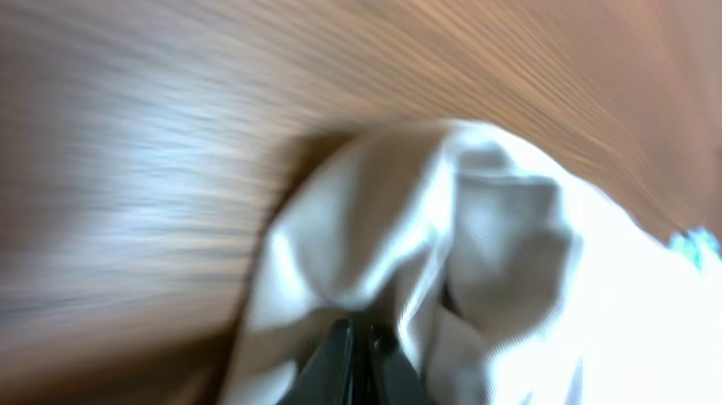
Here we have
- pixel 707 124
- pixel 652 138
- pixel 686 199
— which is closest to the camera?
pixel 652 138

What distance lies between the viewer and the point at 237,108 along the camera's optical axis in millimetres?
84

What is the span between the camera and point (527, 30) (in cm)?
16.3

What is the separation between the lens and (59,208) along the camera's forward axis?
65mm

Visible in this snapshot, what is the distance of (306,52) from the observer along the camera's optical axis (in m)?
0.094

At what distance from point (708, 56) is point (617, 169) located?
0.298 metres

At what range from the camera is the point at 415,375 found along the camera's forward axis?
65 millimetres

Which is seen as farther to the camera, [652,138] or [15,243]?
[652,138]

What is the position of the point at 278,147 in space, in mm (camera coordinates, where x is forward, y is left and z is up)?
(91, 20, 13)

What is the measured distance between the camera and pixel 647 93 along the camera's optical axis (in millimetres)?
289

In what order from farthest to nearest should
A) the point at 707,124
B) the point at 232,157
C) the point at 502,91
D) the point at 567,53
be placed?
the point at 707,124
the point at 567,53
the point at 502,91
the point at 232,157

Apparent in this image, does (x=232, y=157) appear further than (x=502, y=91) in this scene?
No

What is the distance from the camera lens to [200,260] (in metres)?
0.082

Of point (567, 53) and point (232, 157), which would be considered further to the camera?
point (567, 53)

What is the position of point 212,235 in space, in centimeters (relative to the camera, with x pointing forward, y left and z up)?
(8.3, 3.3, -0.7)

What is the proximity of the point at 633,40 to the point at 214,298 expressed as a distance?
30.9 cm

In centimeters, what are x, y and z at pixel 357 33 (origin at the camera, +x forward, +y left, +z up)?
(10.3, 0.1, 4.7)

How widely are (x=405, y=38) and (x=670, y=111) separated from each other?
13.97 inches

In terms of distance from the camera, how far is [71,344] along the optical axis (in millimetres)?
68

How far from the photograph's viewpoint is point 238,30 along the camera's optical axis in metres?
0.083

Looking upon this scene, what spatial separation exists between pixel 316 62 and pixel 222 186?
0.040 m

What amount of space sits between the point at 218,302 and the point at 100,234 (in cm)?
2.8

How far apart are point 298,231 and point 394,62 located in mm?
59
